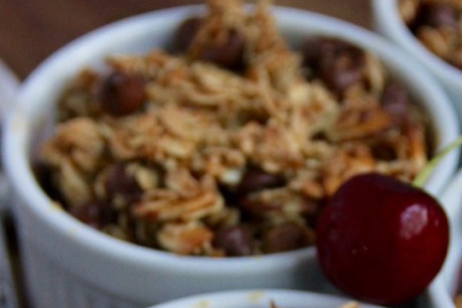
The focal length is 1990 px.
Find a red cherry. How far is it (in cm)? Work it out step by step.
Location: (381, 239)
Edges: (317, 223), (445, 254)
Size in the image = sqrt((445 - 317)^2 + (254 - 223)^2) = 132 px
Actual size ≈ 2.4 cm
Depth = focal length * actual size / size in the image = 1990 * 2.4 / 132 = 36.2 cm
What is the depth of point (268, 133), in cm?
39.4
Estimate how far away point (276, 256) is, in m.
0.38
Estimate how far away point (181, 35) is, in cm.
43.5
